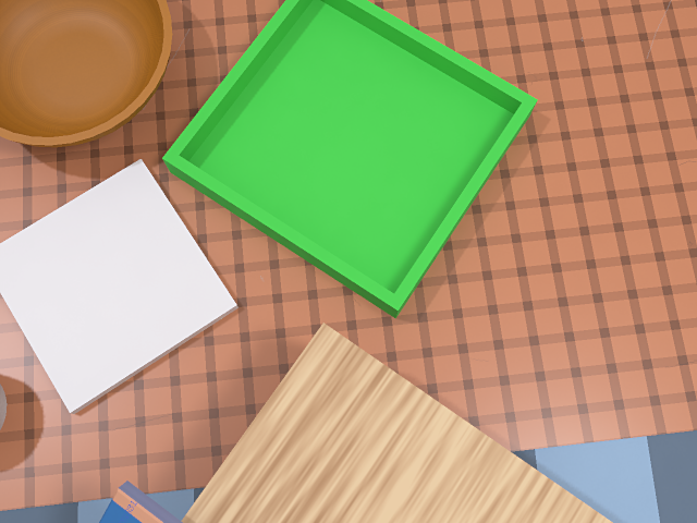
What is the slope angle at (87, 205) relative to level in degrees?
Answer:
0
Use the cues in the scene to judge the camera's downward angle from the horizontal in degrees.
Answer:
75
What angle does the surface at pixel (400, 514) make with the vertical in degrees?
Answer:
90
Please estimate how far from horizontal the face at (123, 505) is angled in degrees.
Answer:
31
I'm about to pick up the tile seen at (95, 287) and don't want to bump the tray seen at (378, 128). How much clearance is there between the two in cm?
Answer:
0.6
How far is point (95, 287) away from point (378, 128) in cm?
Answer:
11.8
